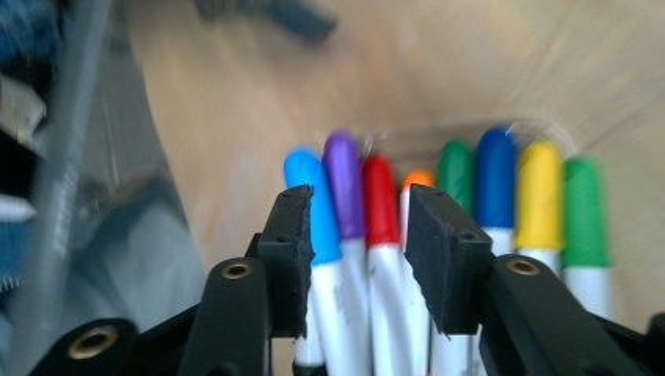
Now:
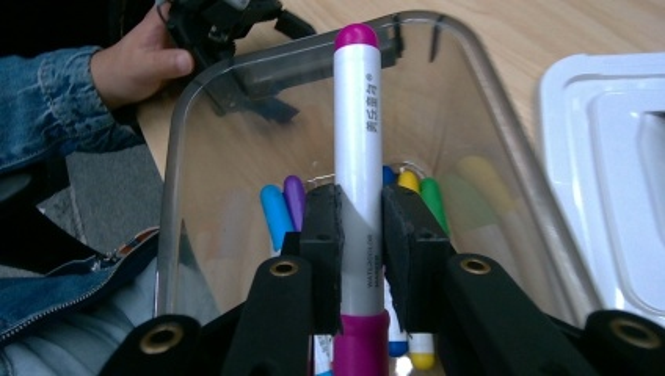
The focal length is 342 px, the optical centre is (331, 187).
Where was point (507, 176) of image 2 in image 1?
out of view
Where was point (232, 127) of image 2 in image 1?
[236, 34]
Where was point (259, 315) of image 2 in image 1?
on the gripper
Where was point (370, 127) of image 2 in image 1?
moved
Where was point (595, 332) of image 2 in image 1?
on the gripper
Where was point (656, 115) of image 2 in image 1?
out of view
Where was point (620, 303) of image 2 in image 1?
out of view
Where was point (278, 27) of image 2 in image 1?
out of view
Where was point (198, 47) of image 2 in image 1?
out of view
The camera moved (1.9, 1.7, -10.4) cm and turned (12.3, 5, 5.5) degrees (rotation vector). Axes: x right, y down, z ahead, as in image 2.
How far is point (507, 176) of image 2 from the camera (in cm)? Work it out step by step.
Match in image 1: out of view, so can't triangulate
Depth by eye ≈ 14.5 cm
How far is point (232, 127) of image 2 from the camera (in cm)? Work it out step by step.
Match in image 1: (236, 34)
Lens distortion: small
With the camera's turn undone = (236, 34) rotated by (-12.3, -5, -5.5) degrees = (200, 123)
Shift in x = 200 - 232 = -32 px
Pixels from centre = 200 - 331 = -131 px
Depth = (focal length * move right - pixels from centre * move ahead) / shift = (342 * 1.9 - (-131) * (-10.4)) / (-32) = (649.8 - 1362.4) / (-32) = -712.6 / (-32) = 22.3 cm
